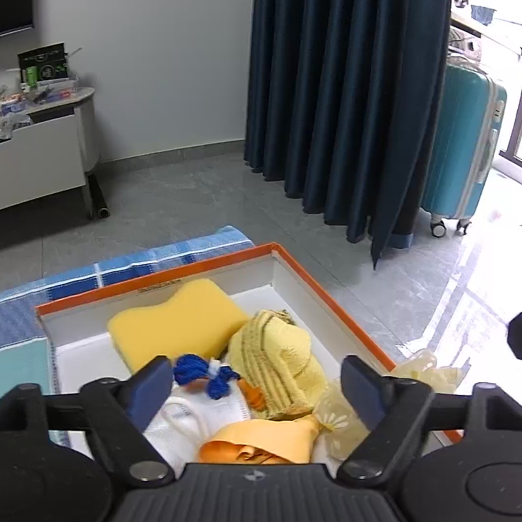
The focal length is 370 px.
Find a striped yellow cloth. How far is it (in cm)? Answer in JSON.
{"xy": [270, 352], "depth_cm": 23.3}
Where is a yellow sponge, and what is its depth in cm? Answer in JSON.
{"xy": [197, 321], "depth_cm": 28.1}
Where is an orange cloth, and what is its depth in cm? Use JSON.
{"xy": [251, 440], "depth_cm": 17.9}
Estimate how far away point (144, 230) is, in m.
1.160
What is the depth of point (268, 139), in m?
1.366
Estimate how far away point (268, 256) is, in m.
0.347
